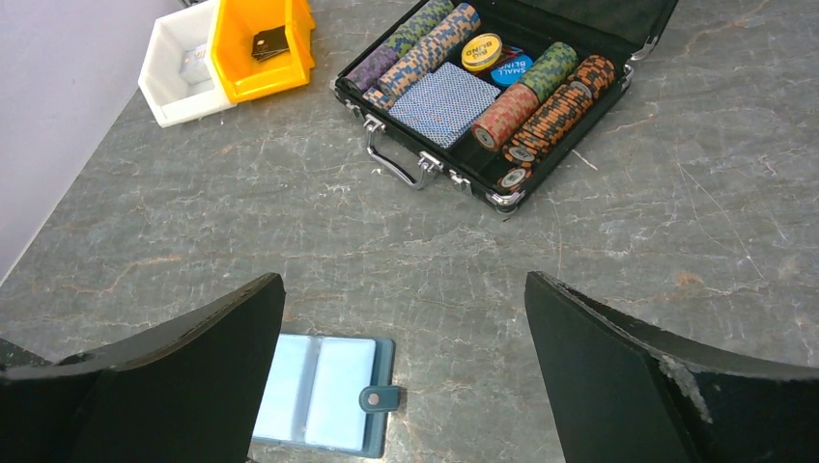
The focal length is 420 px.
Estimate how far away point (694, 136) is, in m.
0.416
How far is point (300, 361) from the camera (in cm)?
40.8
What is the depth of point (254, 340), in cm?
12.1
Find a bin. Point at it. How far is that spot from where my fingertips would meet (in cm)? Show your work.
Where the fingertips would meet: at (404, 281), depth ≈ 14.9 cm
Bin: at (254, 77), depth ≈ 57.3 cm
Forward = object depth - fingertip depth = 57.3 - 14.9 = 42.4 cm
Right of the fingertips ≈ -21.0 cm
Down from the fingertips ≈ -23.2 cm
Total distance = √(forward² + right² + down²) = √(42.4² + (-21.0)² + (-23.2)²) = 52.7 cm
